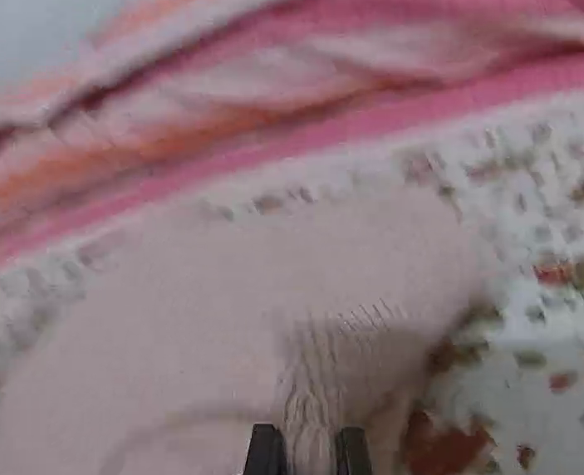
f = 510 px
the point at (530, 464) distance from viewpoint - 118 millimeters
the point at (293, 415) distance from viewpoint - 113 millimeters
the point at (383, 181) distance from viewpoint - 352 millimeters
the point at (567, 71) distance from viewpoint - 354 millimeters
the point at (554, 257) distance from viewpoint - 197 millimeters
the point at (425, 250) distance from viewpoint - 160 millimeters
